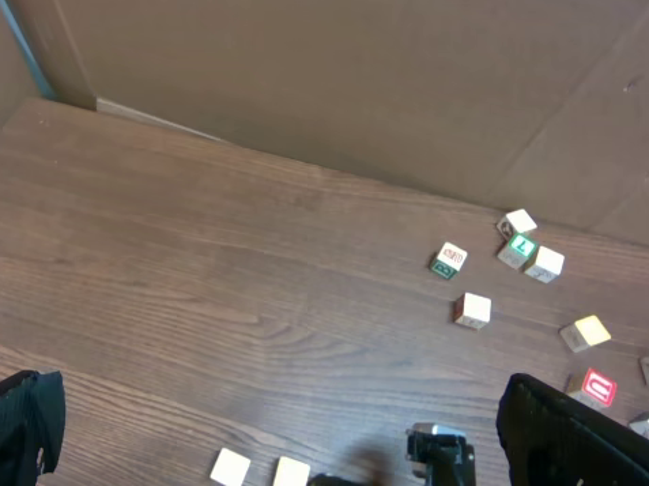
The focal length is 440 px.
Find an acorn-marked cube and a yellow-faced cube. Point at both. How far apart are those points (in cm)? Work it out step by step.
Acorn-marked cube: at (585, 334), depth ≈ 50.5 cm
Yellow-faced cube: at (474, 304), depth ≈ 51.9 cm
Offset in the image plane ≈ 12.7 cm
Depth offset = 51.9 − 50.5 = 1.4 cm
Distance = √(offset in the image plane² + depth offset²) = √(12.7² + 1.4²) = 12.8 cm
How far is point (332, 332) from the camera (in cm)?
52.8
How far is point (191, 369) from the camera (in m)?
0.502
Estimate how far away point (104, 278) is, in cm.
55.5
